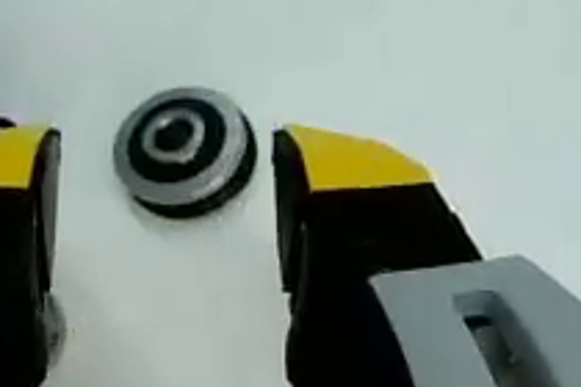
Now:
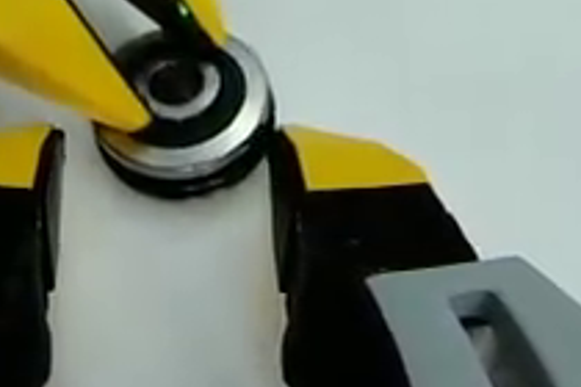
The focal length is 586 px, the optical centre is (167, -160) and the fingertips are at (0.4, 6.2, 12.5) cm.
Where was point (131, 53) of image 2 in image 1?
[137, 119]
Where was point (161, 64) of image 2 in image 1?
[161, 123]
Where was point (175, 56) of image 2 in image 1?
[170, 114]
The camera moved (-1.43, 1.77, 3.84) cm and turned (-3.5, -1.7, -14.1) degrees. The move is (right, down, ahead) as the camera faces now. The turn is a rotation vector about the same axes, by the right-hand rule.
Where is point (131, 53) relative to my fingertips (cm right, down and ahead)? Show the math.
Match in image 1: (137, 119)
Lens distortion: too large to triangulate
Depth: about 13.6 cm
Right of the camera: about -0.9 cm
Down from the camera: about 5.2 cm
Offset = (right, down, depth) - fingertips = (-0.9, 5.2, 13.6) - (0.4, 6.2, 12.5) = (-1.3, -1.0, 1.1) cm
If I closed now, would that point be between the fingertips? maybe
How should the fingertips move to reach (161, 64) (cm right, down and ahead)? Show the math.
Match in image 1: (161, 123)
Lens distortion: too large to triangulate
Depth: about 13.1 cm
Right of the camera: about -0.1 cm
Down from the camera: about 5.3 cm
Offset = (right, down, depth) - fingertips = (-0.1, 5.3, 13.1) - (0.4, 6.2, 12.5) = (-0.5, -0.9, 0.6) cm
If I closed now, would that point be between the fingertips? maybe
